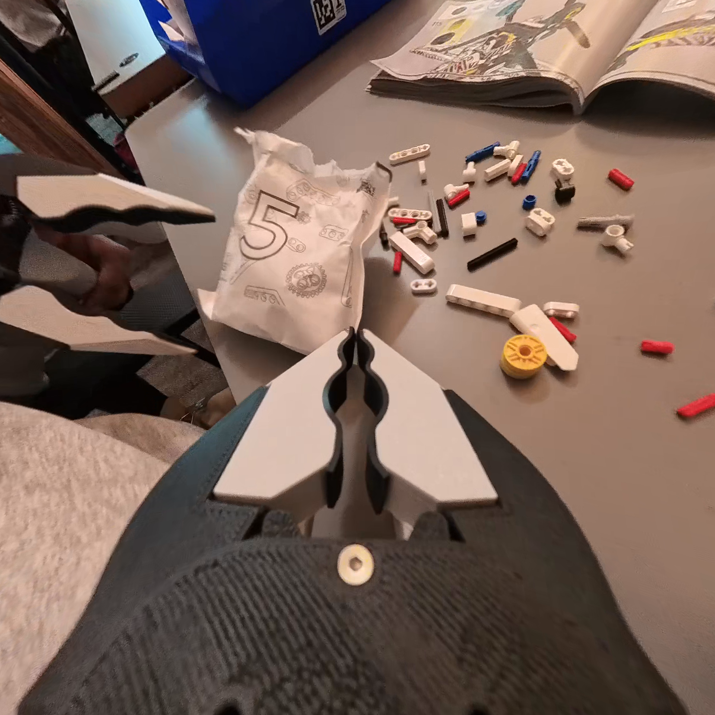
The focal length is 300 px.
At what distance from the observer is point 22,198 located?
0.168 metres

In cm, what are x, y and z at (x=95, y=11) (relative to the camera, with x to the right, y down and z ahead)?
(-61.6, -81.3, 70.5)

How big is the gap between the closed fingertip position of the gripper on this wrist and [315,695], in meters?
0.128

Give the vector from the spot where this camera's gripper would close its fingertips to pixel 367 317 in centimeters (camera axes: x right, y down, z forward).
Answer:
(0.6, -1.1, 3.7)

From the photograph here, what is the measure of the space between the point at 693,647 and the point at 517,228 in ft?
0.643

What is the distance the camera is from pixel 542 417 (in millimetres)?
140

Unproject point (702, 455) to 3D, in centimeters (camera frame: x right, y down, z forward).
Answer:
(13.7, 3.9, 11.9)

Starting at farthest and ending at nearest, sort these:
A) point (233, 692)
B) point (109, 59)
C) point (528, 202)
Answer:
point (109, 59), point (528, 202), point (233, 692)

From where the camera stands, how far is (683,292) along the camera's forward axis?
0.472ft

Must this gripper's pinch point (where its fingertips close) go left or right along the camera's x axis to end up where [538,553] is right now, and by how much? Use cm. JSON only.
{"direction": "right", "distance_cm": 3.3}

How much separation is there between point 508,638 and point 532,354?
0.120 m

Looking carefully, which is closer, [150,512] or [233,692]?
[233,692]

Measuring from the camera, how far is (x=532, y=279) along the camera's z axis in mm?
168

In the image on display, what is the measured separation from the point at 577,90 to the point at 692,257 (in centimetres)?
13.5

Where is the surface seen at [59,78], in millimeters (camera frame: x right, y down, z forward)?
(-1442, -1347, 1450)

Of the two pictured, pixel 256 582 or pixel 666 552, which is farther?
pixel 666 552

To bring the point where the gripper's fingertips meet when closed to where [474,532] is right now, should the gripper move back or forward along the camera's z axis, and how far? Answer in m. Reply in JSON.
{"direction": "back", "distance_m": 0.095}

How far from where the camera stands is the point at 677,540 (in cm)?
11.1

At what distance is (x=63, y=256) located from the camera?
200mm

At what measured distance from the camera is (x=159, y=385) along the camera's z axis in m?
1.157

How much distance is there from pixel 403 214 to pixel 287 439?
191 mm

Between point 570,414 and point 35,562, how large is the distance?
0.780ft

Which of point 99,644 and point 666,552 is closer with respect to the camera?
point 99,644

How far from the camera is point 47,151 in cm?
120.8

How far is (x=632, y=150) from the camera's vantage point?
183 mm

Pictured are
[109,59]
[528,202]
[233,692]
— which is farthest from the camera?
[109,59]

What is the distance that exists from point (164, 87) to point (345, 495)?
61.5 centimetres
